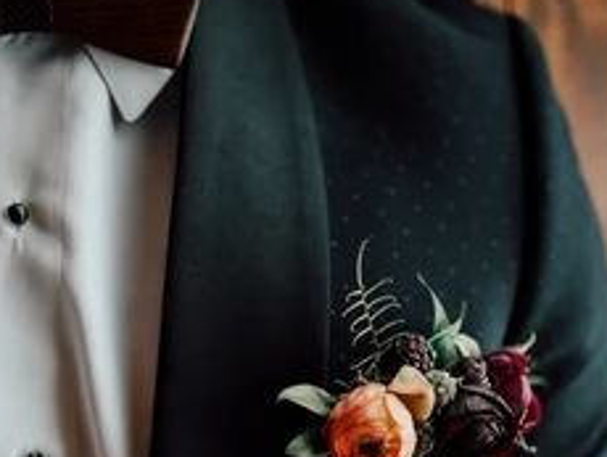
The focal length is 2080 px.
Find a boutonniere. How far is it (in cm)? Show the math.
Pixel: (415, 408)
Opposite edges: (291, 455), (531, 347)
Apparent size = √((531 − 291)² + (455 − 347)²) = 263 px
Real size ≈ 8.6 cm
Distance from the camera = focal length × real size ÷ apparent size = 2080 × 8.6 ÷ 263 = 68.0 cm
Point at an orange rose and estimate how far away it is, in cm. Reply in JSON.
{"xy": [370, 434], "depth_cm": 65.5}
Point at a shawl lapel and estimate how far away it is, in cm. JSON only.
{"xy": [220, 455], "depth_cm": 67.8}
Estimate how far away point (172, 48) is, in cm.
68.4
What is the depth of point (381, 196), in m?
0.713
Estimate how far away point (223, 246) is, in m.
0.677
